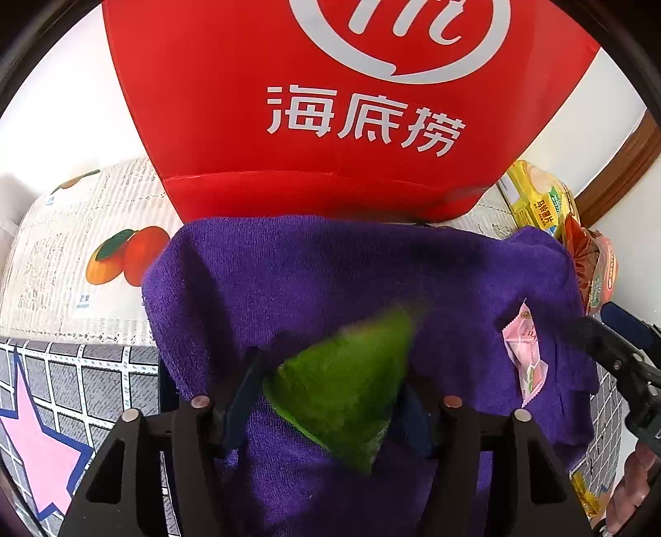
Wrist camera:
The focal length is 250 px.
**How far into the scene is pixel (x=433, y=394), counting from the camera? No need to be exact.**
about 0.08 metres

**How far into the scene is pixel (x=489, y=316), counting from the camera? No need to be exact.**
about 0.16 metres

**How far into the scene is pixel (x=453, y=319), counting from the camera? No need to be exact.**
about 0.16 metres

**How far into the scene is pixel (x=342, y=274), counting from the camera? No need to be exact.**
about 0.14 metres

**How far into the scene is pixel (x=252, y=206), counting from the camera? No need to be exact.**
about 0.14 metres

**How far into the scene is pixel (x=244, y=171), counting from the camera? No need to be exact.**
about 0.12 metres

